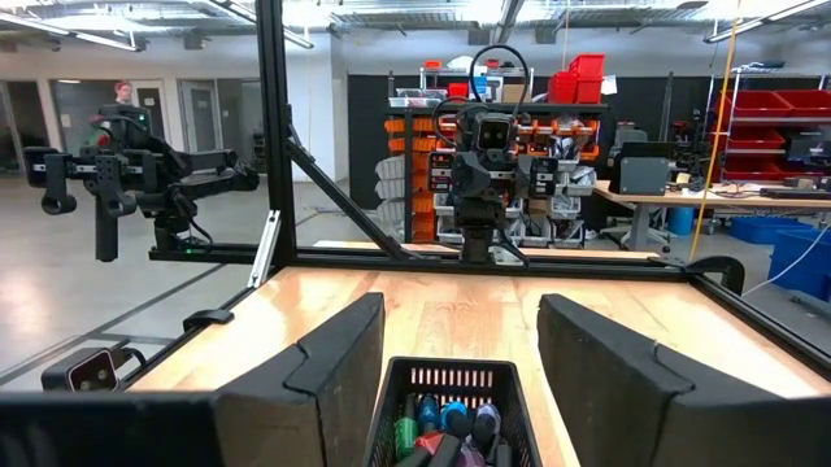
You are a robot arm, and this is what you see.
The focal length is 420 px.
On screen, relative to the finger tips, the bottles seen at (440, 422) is lower.
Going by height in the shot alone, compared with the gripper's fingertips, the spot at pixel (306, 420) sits lower.
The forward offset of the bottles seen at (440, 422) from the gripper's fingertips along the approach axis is 183 millimetres.
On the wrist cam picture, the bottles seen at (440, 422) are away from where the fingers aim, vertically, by 218 millimetres down.
